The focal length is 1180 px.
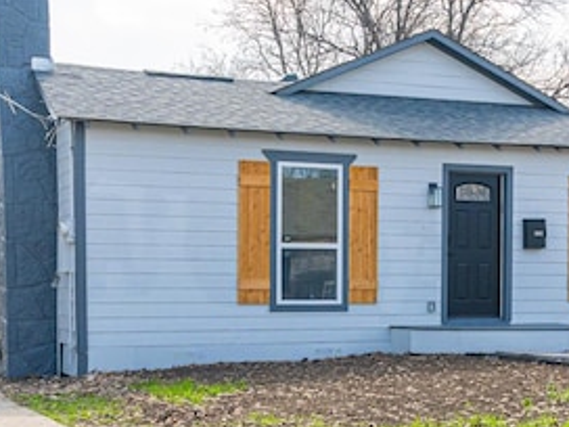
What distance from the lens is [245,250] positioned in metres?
14.5

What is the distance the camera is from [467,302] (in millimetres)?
15763

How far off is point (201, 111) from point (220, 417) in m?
5.30

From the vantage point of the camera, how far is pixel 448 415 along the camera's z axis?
967cm

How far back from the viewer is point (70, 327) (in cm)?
1429

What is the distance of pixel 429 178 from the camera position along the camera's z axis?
15468 millimetres

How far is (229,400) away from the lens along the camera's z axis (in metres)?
11.2

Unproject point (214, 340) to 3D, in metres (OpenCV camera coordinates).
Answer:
(-0.85, 1.54, 14.40)

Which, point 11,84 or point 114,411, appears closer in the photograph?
point 114,411

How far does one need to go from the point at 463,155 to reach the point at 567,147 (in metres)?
1.46

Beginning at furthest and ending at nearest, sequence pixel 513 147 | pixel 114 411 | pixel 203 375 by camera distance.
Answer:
pixel 513 147
pixel 203 375
pixel 114 411

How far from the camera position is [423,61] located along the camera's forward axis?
1686 centimetres

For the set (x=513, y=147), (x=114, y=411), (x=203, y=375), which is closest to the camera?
(x=114, y=411)

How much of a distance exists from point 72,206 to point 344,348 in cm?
381

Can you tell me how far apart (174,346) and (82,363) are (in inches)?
43.1

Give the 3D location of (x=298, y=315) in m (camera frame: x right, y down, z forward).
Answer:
(0.17, 1.27, 14.78)

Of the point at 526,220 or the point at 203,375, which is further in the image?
the point at 526,220

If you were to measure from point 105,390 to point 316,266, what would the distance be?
345cm

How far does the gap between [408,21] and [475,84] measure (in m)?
17.3

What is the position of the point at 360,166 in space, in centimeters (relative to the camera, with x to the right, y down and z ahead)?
(98, -60, 1512)

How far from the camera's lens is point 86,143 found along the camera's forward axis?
1389 centimetres

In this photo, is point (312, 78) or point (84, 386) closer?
point (84, 386)

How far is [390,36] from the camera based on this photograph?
3412 centimetres
